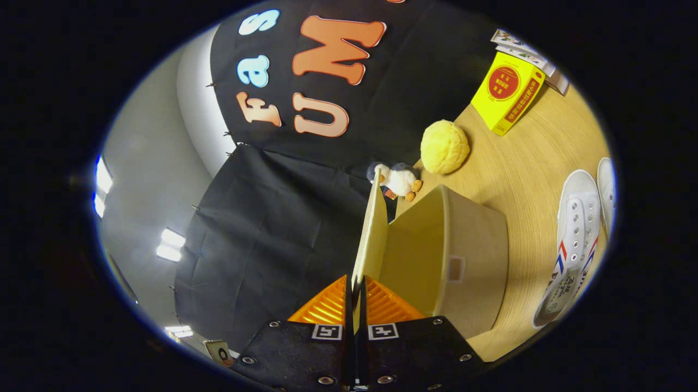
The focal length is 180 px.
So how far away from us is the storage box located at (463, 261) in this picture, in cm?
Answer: 18.3
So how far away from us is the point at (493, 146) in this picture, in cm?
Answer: 32.6
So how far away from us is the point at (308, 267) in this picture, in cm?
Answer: 94.1
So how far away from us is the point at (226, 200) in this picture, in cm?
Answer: 101.9
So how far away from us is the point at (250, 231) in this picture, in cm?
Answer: 96.8
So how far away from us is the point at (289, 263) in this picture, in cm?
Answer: 93.2
